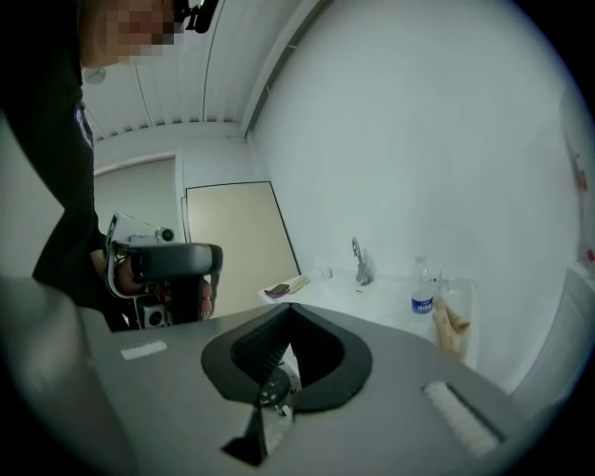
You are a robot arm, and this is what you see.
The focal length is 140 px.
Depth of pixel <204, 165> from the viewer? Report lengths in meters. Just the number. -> 1.51
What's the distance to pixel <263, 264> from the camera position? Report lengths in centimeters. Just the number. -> 128
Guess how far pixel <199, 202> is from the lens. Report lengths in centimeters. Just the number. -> 118
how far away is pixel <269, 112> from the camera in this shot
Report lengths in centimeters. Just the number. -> 129
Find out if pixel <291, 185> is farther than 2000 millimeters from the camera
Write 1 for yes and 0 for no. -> 0
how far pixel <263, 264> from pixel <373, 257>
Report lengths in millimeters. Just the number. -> 942
